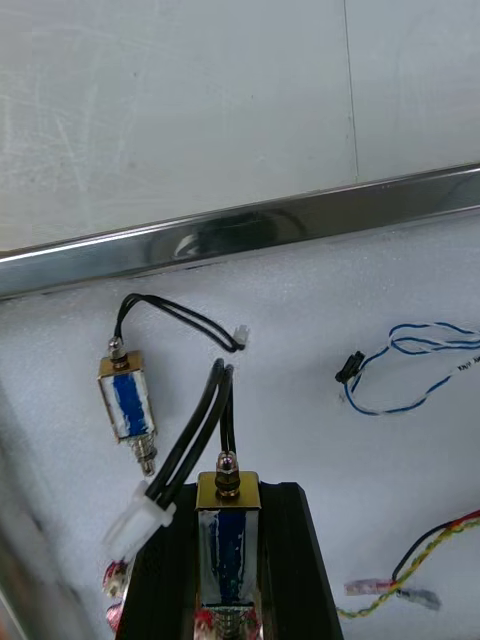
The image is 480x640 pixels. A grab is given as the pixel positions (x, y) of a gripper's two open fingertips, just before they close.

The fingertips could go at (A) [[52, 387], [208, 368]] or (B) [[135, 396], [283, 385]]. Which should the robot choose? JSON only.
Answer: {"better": "A", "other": "finger_hits_object"}

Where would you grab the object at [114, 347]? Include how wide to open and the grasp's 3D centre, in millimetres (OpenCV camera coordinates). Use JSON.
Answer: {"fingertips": [[87, 410], [185, 397]], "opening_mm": 39, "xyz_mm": [-37, 37, 153]}

